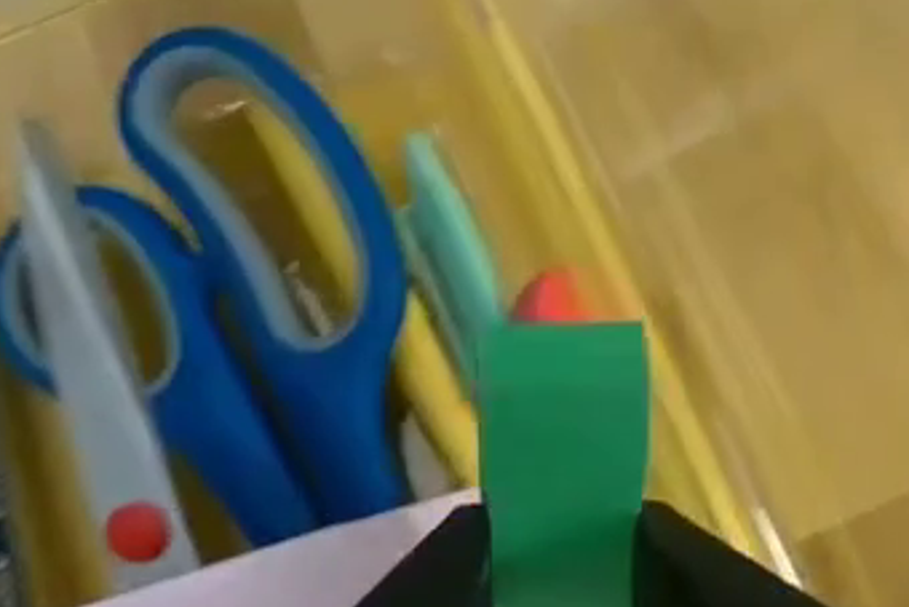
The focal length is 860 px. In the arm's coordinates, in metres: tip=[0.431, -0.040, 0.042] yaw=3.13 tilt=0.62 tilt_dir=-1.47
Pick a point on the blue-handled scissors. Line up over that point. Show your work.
Blue-handled scissors: at (193, 311)
Where the gripper would land: (570, 533)
Error right in the image ≈ -0.060 m
Error up in the image ≈ 0.038 m
Image right, in the arm's axes = (cos(yaw), sin(yaw)) = (cos(3.13), sin(3.13)) = (-1.000, 0.012)
Image up, in the arm's axes = (-sin(yaw), cos(yaw)) = (-0.012, -1.000)
Move = error right × image right + error up × image up = -0.060 × (-1.000, 0.012) + 0.038 × (-0.012, -1.000) = (0.060, -0.039) m
Goal = tip + move = (0.431, -0.040) + (0.060, -0.039) = (0.491, -0.079) m
Distance to move = √(0.060² + (-0.039)²) = 0.072 m
Lined up before moving (within 0.02 m)? 0.072 ≥ 0.02, so no
